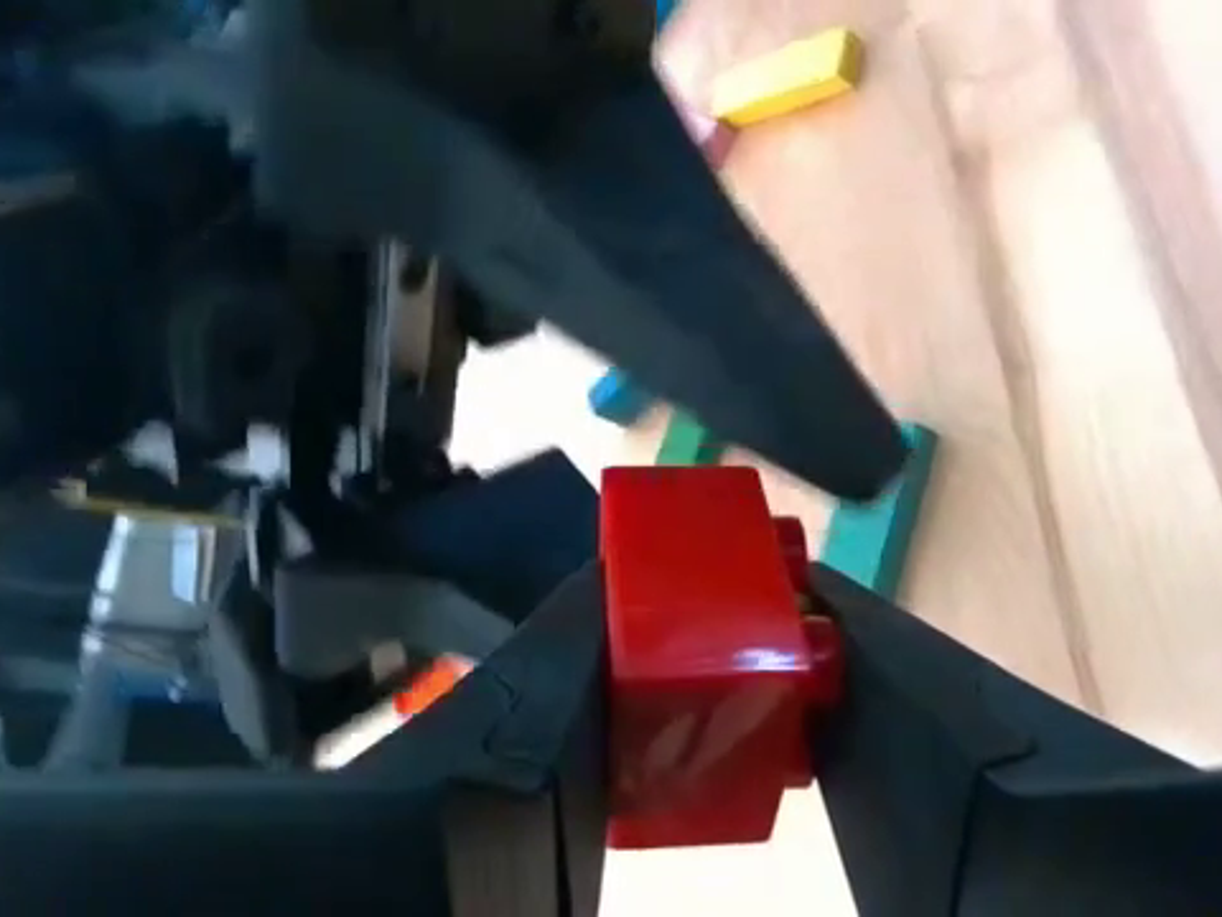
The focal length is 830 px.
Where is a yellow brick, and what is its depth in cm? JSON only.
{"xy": [795, 77], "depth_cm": 36.8}
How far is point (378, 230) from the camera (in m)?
0.099
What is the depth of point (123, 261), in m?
0.123
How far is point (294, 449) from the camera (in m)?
0.147
